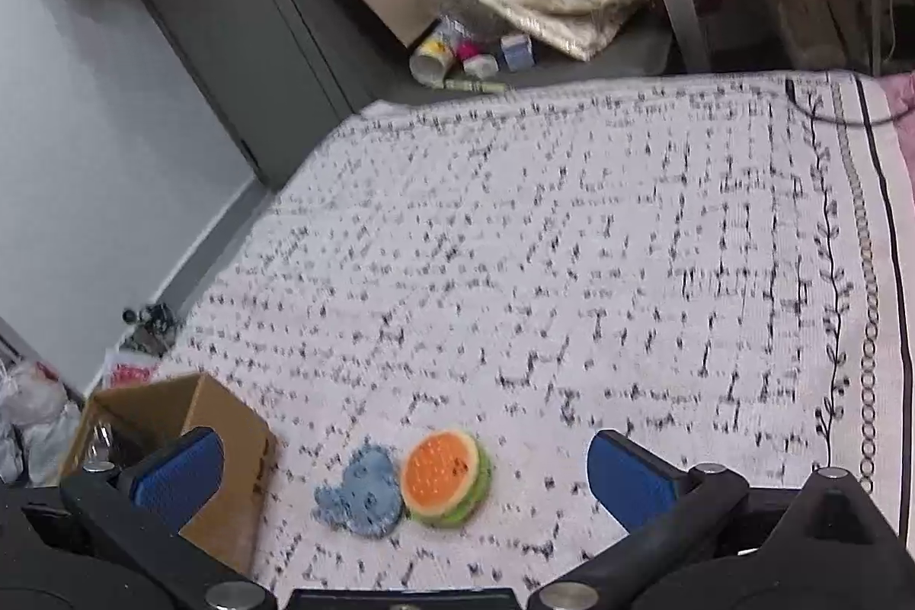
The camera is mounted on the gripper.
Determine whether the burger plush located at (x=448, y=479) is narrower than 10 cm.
yes
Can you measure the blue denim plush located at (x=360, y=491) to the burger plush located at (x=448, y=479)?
6.8 cm
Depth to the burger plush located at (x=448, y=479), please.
31.3 cm
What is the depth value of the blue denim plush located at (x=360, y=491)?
35.0 cm
